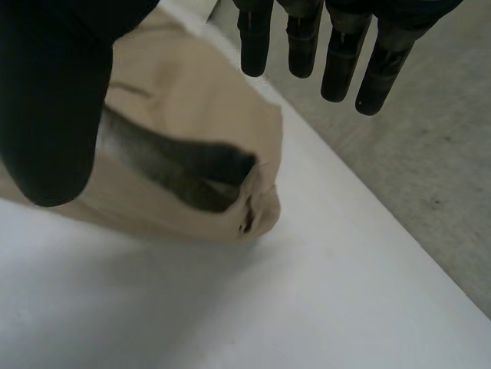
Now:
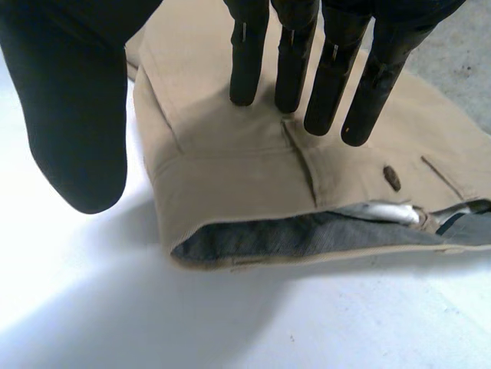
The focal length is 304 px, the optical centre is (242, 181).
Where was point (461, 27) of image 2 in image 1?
[435, 162]
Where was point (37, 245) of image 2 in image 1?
out of view
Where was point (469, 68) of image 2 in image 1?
[437, 201]
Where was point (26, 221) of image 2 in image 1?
out of view
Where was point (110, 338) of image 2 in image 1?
out of view
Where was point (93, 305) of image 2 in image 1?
out of view
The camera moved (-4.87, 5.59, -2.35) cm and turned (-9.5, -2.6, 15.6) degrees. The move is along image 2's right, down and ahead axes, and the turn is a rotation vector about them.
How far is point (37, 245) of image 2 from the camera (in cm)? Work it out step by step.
In image 1: out of view, so can't triangulate
Depth by eye ~ 23.3 cm
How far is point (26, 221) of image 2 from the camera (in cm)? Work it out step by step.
In image 1: out of view, so can't triangulate
Depth by eye ~ 24.2 cm
